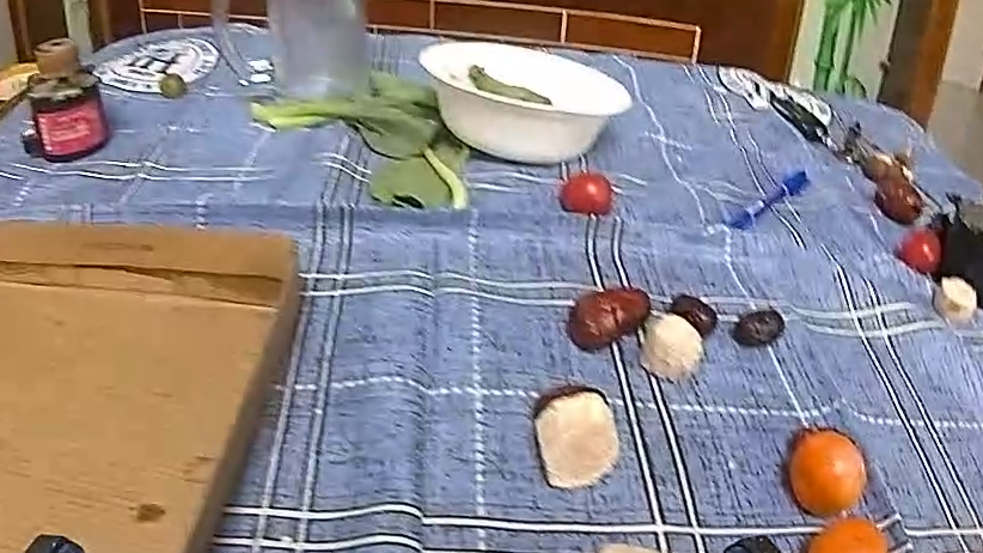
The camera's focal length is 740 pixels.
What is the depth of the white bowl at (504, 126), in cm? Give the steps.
Actual size ≈ 11.9 cm
Edge pixels: (436, 92), (612, 117)
Apparent size = √((612 − 436)² + (117 − 92)²) = 178 px
Distance from the camera = focal length × actual size / apparent size = 740 × 11.9 / 178 = 49.5 cm
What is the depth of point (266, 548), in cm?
25.8
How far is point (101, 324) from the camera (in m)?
0.356
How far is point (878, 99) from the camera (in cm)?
103.8
